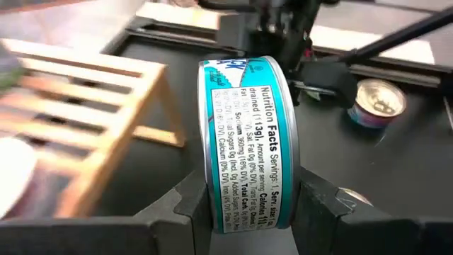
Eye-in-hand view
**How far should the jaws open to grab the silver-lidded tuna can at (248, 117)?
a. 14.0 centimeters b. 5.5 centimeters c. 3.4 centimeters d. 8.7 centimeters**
c.

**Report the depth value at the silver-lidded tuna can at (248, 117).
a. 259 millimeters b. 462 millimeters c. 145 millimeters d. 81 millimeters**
d.

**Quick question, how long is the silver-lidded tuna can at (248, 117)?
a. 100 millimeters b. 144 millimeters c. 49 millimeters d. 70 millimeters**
d.

